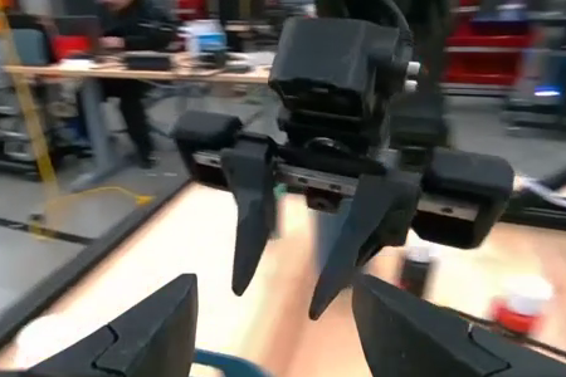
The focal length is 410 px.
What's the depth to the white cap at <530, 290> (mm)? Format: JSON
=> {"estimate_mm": 314}
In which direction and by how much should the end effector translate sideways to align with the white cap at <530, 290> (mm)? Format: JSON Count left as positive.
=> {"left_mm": -215}
